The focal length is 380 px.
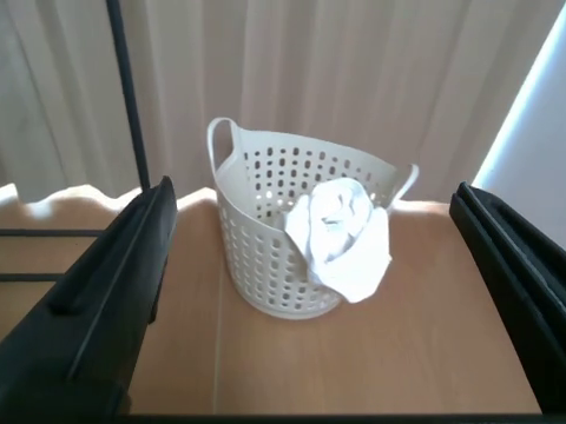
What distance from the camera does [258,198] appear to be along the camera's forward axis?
1069mm

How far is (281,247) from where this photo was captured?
74.6 centimetres

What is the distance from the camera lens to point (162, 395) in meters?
0.78

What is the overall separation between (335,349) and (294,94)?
0.67 meters

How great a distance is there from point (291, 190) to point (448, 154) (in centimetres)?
53.9

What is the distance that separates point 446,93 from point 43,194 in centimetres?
121.8

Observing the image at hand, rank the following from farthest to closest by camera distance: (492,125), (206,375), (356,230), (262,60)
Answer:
(492,125), (262,60), (206,375), (356,230)

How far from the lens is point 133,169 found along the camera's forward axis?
47.18 inches

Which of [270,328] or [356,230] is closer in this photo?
[356,230]

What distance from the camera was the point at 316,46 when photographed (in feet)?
3.18

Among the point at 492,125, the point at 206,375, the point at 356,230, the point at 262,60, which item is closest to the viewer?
the point at 356,230

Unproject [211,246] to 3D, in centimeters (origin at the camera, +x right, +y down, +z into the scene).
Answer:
(-20.5, 10.1, 112.1)

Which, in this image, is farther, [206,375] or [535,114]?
[535,114]

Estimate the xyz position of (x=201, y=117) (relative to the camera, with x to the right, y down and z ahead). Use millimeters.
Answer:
(-238, -277, 1134)

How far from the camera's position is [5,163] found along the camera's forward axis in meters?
1.04

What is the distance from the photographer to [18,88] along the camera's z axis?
967mm

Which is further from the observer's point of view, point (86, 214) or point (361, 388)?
point (86, 214)

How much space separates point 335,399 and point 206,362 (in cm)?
28.4

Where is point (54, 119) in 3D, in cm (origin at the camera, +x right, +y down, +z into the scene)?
(-62.3, -25.3, 106.1)

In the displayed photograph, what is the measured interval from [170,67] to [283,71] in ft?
0.96

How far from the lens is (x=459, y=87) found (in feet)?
3.54

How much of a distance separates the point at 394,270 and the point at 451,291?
0.16m

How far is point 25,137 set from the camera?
1037 millimetres
